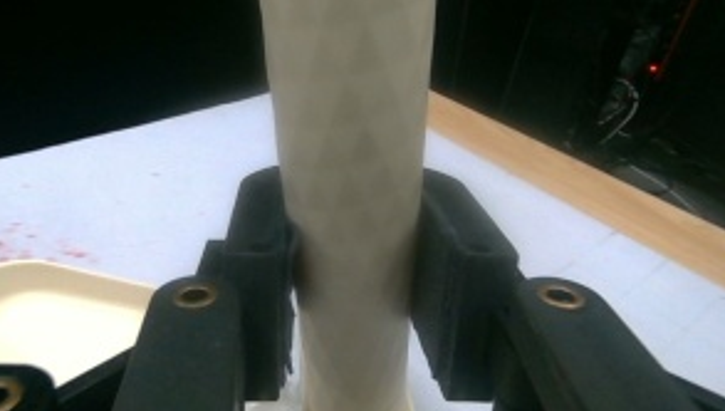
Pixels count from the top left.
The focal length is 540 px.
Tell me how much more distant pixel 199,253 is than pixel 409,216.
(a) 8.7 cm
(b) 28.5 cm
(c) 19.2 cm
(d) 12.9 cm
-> c
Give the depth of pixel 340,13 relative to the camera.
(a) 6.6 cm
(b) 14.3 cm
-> a
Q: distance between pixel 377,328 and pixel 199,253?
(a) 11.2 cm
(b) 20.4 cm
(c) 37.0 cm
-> b
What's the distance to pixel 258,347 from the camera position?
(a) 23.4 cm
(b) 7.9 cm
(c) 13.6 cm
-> b
